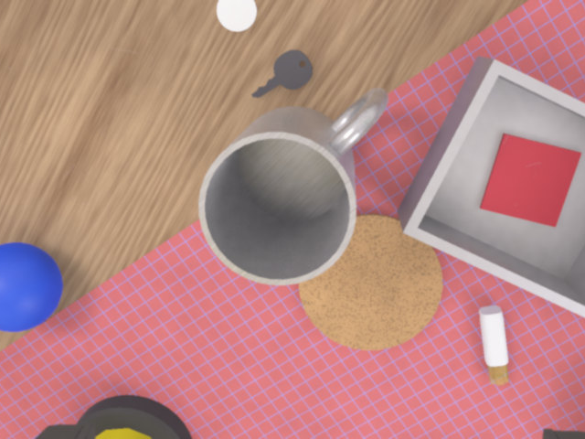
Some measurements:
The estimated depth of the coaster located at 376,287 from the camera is 45 cm.
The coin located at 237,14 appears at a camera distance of 41 cm.
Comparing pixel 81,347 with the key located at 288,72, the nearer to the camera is the key located at 288,72.
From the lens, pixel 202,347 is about 48 cm away.
